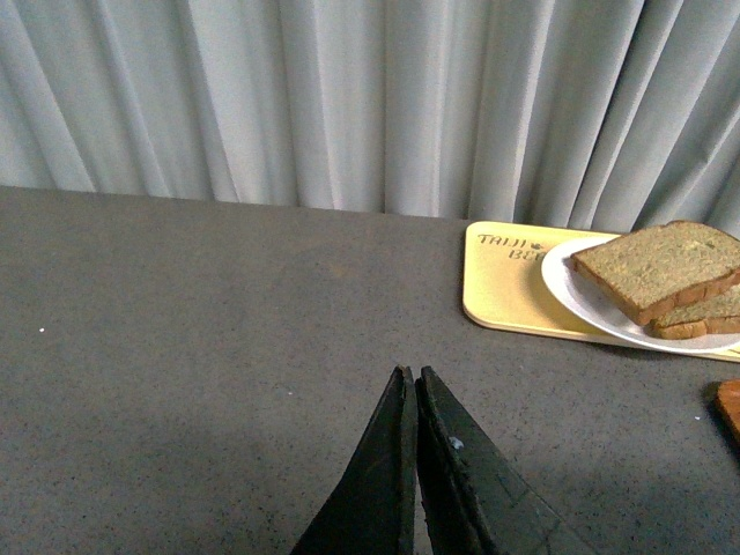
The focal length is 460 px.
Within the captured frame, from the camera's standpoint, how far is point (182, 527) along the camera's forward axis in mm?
296

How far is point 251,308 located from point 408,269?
19.6cm

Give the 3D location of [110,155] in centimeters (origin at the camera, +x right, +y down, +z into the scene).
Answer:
(-40.4, -20.1, 71.4)

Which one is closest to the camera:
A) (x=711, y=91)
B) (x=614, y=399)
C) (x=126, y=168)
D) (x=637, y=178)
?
(x=614, y=399)

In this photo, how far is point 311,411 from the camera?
38.1 centimetres

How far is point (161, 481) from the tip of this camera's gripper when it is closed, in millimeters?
297

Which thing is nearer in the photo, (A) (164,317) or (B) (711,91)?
(A) (164,317)

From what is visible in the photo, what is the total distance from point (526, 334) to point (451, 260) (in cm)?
15.9

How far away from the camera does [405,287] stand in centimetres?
54.1

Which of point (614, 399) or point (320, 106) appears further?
point (320, 106)

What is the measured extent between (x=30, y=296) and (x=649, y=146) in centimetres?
76.2

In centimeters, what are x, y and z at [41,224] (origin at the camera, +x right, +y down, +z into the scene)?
(-47.9, -8.7, 66.7)

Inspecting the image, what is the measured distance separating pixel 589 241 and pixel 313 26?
42.3cm

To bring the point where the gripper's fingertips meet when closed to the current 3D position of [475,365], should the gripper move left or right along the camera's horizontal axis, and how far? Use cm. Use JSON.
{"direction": "right", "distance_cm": 9.0}

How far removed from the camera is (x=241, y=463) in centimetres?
33.9

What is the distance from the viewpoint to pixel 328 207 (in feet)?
2.295

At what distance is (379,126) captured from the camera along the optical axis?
2.072 feet

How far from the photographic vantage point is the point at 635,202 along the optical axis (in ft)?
2.081

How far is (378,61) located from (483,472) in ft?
1.981

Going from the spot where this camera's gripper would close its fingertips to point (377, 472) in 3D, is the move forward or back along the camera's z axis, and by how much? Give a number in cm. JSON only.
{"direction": "back", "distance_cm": 3.4}

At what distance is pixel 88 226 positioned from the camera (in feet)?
2.200

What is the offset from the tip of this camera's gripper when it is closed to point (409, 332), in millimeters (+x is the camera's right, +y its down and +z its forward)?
(32, 28, 370)

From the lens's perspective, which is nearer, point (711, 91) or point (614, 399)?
point (614, 399)

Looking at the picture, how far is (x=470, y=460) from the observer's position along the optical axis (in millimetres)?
70

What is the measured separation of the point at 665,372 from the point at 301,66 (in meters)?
0.526

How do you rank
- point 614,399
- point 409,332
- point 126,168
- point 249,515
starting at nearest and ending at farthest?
1. point 249,515
2. point 614,399
3. point 409,332
4. point 126,168

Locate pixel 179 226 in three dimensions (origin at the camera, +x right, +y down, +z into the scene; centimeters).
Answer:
(-27.8, -8.5, 67.4)
